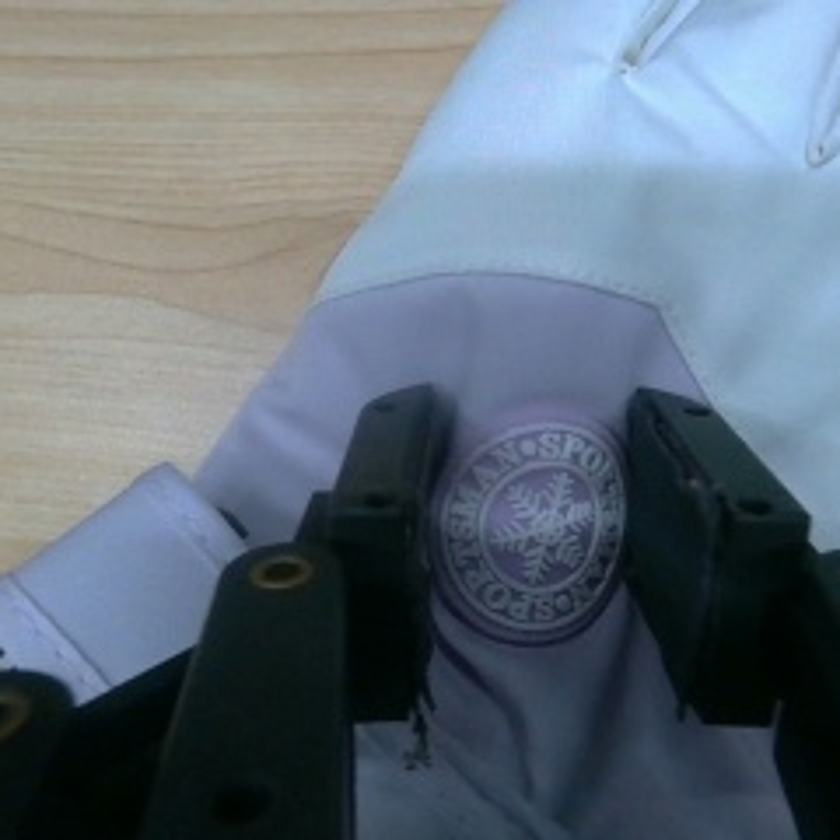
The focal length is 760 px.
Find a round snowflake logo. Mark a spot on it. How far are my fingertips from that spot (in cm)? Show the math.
Where the fingertips would meet: pixel (517, 463), depth ≈ 11.2 cm
Round snowflake logo: pixel (533, 533), depth ≈ 9.9 cm
Forward = object depth - fingertip depth = 9.9 - 11.2 = -1.3 cm
Right of the fingertips ≈ 0.1 cm
Down from the fingertips ≈ 0.8 cm
Straight-line distance = sqrt(forward^2 + right^2 + down^2) = sqrt((-1.3)^2 + 0.1^2 + 0.8^2) = 1.5 cm
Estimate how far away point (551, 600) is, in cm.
9.8
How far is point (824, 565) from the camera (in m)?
0.071
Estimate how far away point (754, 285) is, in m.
0.129
